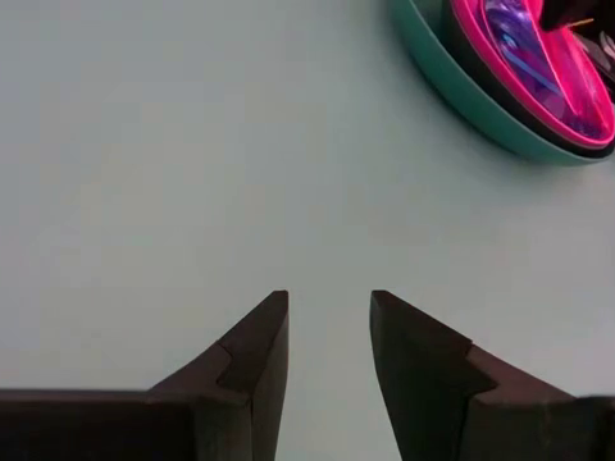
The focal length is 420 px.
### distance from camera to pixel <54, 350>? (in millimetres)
About 124 millimetres.

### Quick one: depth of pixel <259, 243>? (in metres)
About 0.178 metres.

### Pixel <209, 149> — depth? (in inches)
About 7.4 inches.

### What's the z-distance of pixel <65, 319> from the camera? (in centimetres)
About 12.9 centimetres.

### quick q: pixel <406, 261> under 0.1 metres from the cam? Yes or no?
No.

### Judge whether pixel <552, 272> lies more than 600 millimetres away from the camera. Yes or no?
No.

